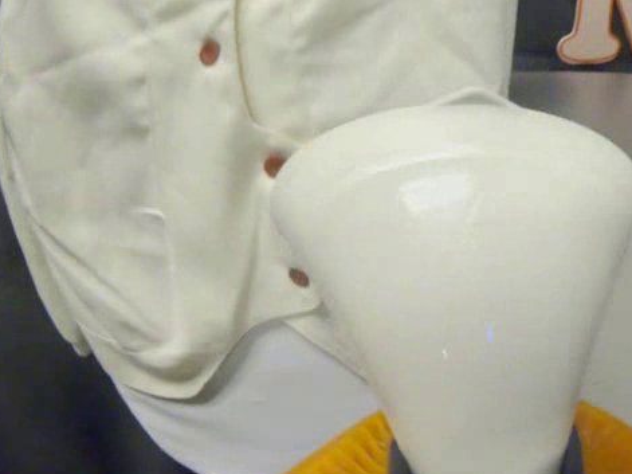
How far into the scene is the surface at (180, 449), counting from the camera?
The surface at (180, 449) sits about 403 mm away.
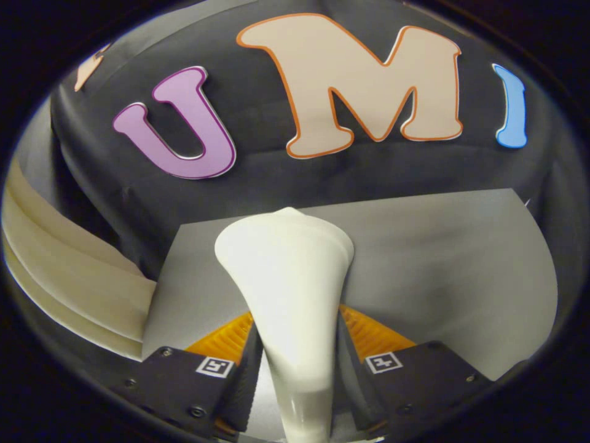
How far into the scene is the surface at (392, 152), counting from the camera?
The surface at (392, 152) sits about 344 mm away.
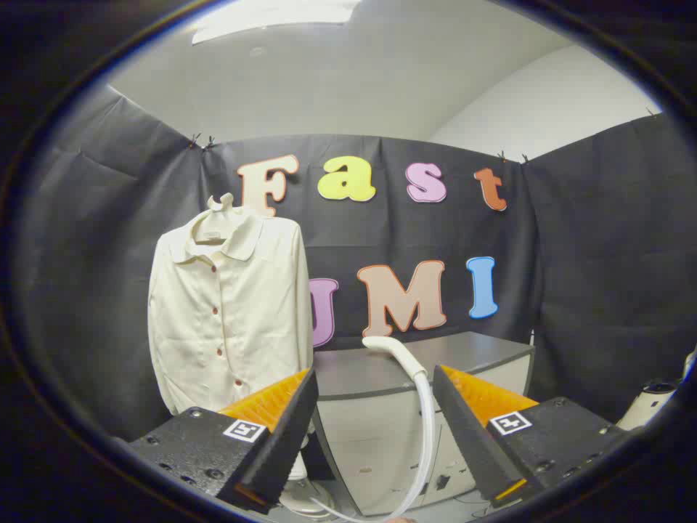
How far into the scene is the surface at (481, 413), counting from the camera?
The surface at (481, 413) sits about 70 mm away.
